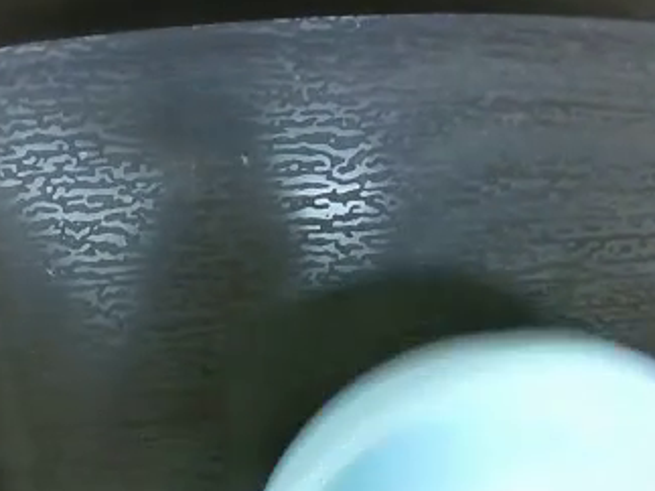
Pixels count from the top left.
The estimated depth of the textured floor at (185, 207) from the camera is 6 inches.
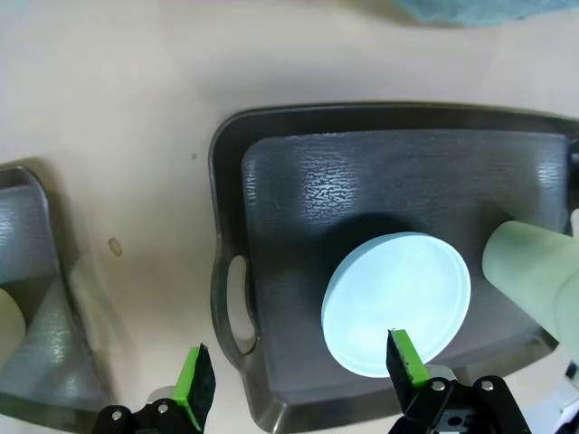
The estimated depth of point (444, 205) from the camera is 10 inches.
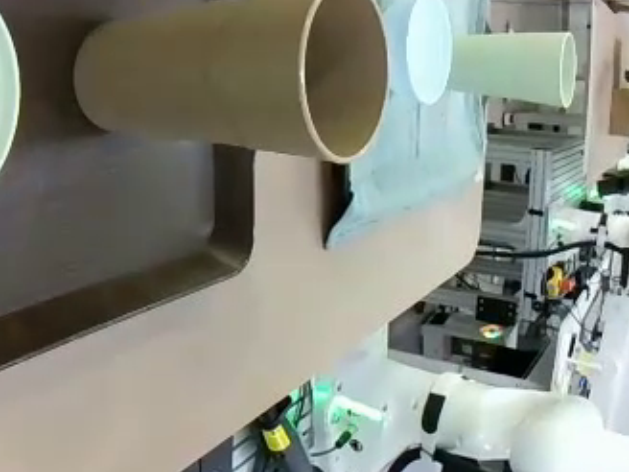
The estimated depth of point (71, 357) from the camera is 17 inches.
